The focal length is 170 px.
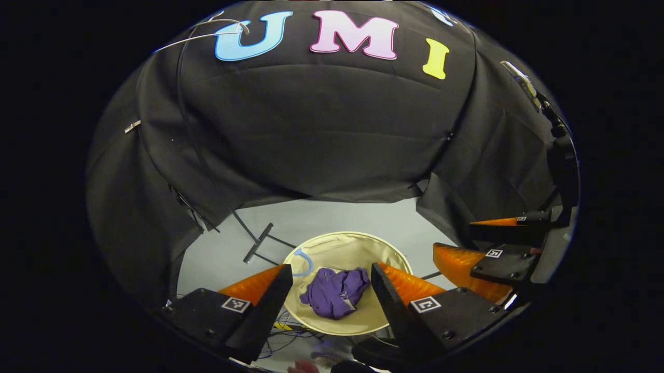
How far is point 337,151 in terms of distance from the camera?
0.753 meters

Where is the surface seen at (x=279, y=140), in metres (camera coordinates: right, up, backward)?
(-0.223, 0.238, -0.661)

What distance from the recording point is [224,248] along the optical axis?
2.656 feet

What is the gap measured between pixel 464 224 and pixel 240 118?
5.043ft

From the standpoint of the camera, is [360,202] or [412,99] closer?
[412,99]

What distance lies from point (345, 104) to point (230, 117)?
472mm

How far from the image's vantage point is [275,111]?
1.816 ft

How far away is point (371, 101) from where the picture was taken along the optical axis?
1.864 feet

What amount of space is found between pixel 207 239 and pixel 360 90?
1275 millimetres

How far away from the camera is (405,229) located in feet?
3.464

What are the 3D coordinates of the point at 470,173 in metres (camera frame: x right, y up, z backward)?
(0.868, 0.115, -0.764)

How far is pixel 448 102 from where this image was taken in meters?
0.562

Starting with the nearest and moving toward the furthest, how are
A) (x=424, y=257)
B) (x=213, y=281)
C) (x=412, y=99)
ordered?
1. (x=412, y=99)
2. (x=213, y=281)
3. (x=424, y=257)

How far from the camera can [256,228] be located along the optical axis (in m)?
0.933

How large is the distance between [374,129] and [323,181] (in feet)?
1.346

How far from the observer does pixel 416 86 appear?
0.507 metres

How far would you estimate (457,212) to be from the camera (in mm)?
959

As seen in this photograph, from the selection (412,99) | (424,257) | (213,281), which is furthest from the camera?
(424,257)

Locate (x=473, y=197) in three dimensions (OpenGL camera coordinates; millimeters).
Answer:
(929, -61, -790)

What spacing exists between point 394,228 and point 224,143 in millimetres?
1154

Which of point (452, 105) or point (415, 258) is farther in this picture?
point (415, 258)

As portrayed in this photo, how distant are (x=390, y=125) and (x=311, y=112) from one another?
0.358m

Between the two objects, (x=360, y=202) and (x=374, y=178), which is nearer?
(x=374, y=178)
